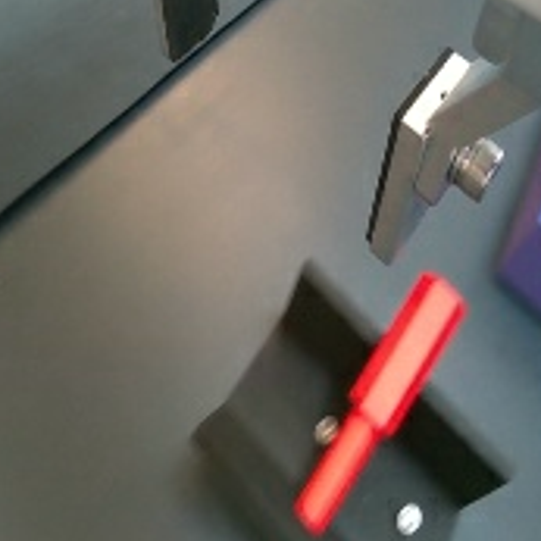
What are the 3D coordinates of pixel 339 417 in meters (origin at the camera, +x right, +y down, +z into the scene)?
(0.036, 0.058, 0.266)

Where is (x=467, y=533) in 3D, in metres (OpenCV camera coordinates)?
(0.103, 0.103, 0.266)

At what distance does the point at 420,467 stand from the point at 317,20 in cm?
27.9

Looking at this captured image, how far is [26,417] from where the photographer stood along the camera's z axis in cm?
23.8

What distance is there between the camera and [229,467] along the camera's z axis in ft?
0.701

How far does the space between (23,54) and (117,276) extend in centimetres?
11.1

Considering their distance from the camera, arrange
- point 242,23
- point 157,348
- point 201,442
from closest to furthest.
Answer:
point 201,442 → point 157,348 → point 242,23

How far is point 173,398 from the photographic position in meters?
0.258

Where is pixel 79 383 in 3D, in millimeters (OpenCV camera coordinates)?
(-98, 43, 250)

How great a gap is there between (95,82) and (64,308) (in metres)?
0.111

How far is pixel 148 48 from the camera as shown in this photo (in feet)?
1.063

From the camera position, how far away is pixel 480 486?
0.243m

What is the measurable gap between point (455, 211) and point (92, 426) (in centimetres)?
26.4

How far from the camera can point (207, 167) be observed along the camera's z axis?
1.050 ft

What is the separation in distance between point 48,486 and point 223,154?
0.182 m

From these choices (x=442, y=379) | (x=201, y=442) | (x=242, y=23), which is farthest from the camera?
(x=242, y=23)

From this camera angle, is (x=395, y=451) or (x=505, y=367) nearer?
(x=395, y=451)

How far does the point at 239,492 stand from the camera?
21.2cm

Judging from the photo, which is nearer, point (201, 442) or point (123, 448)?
point (201, 442)

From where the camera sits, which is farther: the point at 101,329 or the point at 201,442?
the point at 101,329

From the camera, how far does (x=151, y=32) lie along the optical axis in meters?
0.325

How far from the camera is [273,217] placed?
31.7 cm

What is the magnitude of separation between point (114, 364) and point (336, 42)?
0.267m
